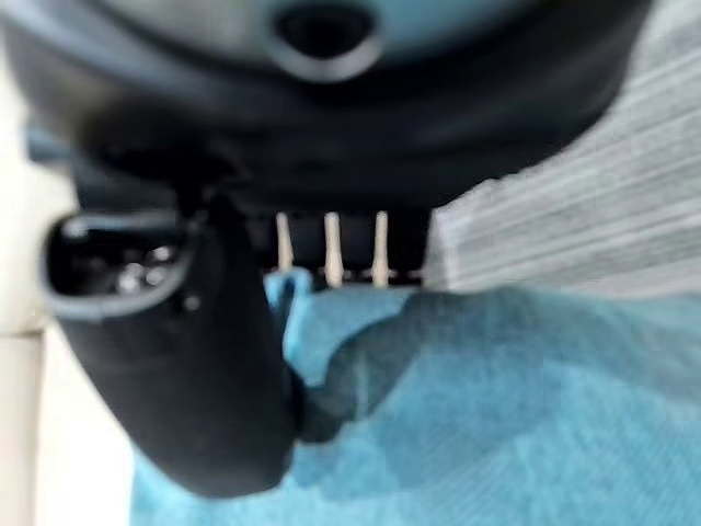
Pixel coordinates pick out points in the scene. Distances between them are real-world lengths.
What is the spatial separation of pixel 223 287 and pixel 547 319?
0.103 metres

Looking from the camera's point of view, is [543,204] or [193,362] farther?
[543,204]

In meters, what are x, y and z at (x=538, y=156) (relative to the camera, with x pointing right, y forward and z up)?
(0.038, 0.067, 0.024)

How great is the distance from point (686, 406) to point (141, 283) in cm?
14.4

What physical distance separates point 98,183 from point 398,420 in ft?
0.327

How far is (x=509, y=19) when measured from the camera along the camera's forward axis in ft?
0.141

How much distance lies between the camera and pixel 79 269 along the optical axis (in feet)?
0.218

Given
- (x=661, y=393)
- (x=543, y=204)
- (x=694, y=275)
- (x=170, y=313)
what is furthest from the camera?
(x=543, y=204)

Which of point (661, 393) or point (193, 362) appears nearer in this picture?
point (193, 362)

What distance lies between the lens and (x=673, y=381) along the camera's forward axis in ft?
0.320

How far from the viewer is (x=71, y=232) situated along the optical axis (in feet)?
0.220

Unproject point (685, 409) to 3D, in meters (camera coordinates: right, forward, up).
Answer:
(0.095, 0.092, -0.038)

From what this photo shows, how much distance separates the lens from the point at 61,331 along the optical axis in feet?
0.215

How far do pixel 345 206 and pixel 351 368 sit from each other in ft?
0.185

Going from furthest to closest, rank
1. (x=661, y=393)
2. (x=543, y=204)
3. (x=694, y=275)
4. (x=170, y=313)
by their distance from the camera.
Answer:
1. (x=543, y=204)
2. (x=694, y=275)
3. (x=661, y=393)
4. (x=170, y=313)

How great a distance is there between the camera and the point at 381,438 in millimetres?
105

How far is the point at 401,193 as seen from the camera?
73 millimetres

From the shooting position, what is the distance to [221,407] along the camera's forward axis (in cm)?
7.7

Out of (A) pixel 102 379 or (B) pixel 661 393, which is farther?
(B) pixel 661 393

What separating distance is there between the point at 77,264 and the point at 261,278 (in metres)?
0.036

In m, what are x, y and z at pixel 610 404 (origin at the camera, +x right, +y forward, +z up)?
(0.076, 0.096, -0.038)

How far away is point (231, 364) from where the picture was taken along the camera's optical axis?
0.246ft
